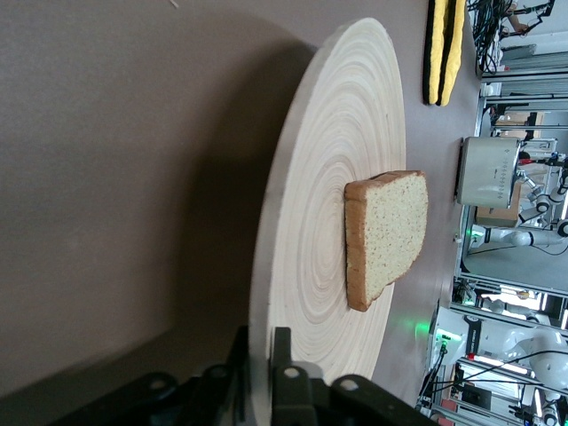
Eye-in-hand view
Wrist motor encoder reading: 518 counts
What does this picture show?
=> A slice of bread sits on a round, pale wooden board, with a black gripper at the bottom edge and a robotics workspace in the background.
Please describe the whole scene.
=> The view is turned on its side and shows a slice of bread on a round wooden board with visible growth rings, resting on a plain brownish-grey surface. A black gripper reaches in from the bottom edge, and a yellow and black striped object lies near the top. In the background there are white robot arms, metal frames, cables and a toaster-like appliance.
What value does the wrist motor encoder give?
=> The wrist motor encoder reads 518 counts.
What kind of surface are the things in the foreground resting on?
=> They rest on a smooth, plain brownish-grey tabletop.
Work out how far the plate at pixel x=327, y=134 is from the camera's viewpoint.
=> about 22.5cm
